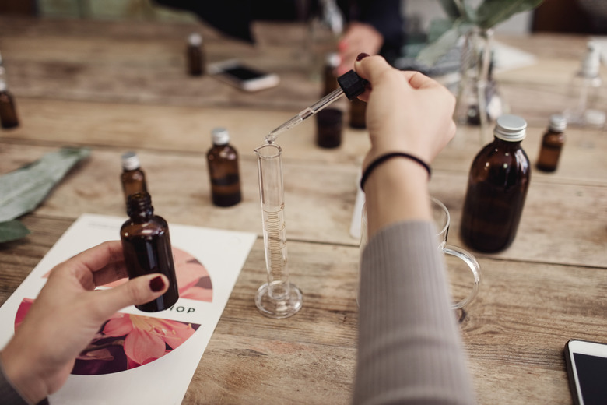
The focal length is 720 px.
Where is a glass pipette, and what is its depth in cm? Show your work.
Pixel: (345, 88)
Edge pixels: (265, 139), (362, 78)
Apparent size = √((362 − 265)² + (139 − 78)²) = 115 px
Physical size ≈ 9.2 cm
Depth = focal length × physical size ÷ apparent size = 720 × 9.2 ÷ 115 = 57.6 cm
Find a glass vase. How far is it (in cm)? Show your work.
Pixel: (475, 83)
Edge pixels: (475, 27), (480, 142)
Apparent size = √((480 − 475)² + (142 − 27)²) = 115 px
Physical size ≈ 13.6 cm
Depth = focal length × physical size ÷ apparent size = 720 × 13.6 ÷ 115 = 85.1 cm
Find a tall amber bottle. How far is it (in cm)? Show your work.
Pixel: (496, 188)
Edge pixels: (482, 251), (514, 115)
Apparent size = √((514 − 482)² + (251 − 115)²) = 140 px
Physical size ≈ 12.9 cm
Depth = focal length × physical size ÷ apparent size = 720 × 12.9 ÷ 140 = 66.3 cm
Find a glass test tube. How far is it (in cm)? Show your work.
Pixel: (275, 238)
Edge pixels: (268, 143), (279, 316)
Apparent size = √((279 − 268)² + (316 − 143)²) = 173 px
Physical size ≈ 15.1 cm
Depth = focal length × physical size ÷ apparent size = 720 × 15.1 ÷ 173 = 62.8 cm
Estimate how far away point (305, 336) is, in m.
0.611
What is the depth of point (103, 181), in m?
0.826
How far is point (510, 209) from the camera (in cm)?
66.9
